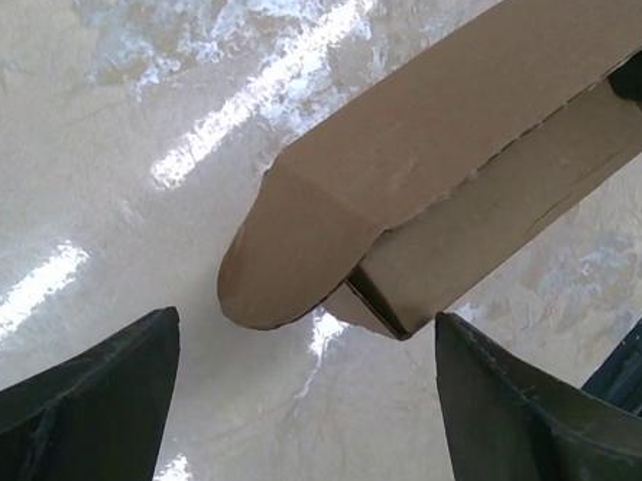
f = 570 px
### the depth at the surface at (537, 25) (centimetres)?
It's roughly 14.7 centimetres from the lens.

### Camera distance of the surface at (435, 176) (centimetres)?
Close to 11.6 centimetres.

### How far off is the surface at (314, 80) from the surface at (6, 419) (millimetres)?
About 207 millimetres, straight-line.

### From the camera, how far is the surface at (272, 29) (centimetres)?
It's roughly 25.3 centimetres from the lens.

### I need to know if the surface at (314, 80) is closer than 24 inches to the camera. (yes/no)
yes

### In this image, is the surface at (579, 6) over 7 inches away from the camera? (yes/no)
no

